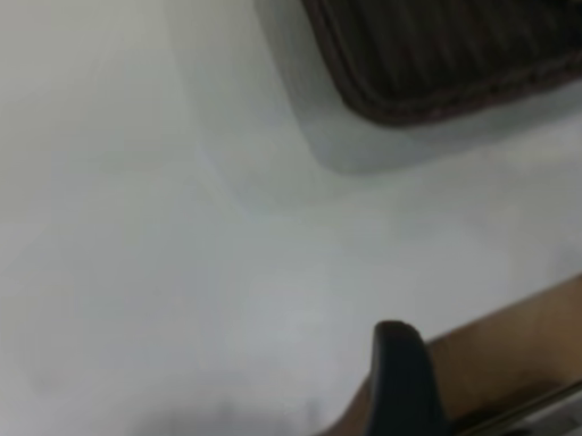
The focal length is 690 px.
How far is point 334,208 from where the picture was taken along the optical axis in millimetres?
482

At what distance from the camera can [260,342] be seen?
0.456 meters

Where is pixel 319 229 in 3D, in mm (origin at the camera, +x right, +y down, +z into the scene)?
(20, 8, 477)

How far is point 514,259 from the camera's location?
1.586 ft

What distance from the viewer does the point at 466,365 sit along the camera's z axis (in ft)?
4.457

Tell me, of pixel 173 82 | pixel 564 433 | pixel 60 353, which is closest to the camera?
pixel 60 353

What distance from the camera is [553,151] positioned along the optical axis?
0.505 m

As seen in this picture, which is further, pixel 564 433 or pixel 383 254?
pixel 564 433

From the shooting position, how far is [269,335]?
0.457 metres

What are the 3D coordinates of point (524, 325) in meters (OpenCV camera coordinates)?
(0.458, 0.211, 1.388)

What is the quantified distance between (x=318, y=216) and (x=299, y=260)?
34 mm

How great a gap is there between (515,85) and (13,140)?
0.327 meters

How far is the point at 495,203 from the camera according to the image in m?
0.492

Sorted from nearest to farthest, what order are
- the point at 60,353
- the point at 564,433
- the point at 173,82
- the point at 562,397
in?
the point at 60,353 < the point at 173,82 < the point at 564,433 < the point at 562,397

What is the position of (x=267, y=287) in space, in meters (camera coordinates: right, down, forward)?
(-0.016, 0.047, 0.465)

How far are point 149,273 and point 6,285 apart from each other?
0.300 feet

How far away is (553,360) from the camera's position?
4.486 ft

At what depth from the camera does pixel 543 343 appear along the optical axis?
4.517 feet

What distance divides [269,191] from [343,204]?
5.2cm

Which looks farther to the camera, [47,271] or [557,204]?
[557,204]

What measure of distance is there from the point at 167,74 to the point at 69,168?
9.6cm

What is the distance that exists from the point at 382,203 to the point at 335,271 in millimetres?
59

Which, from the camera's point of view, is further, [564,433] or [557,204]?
[564,433]
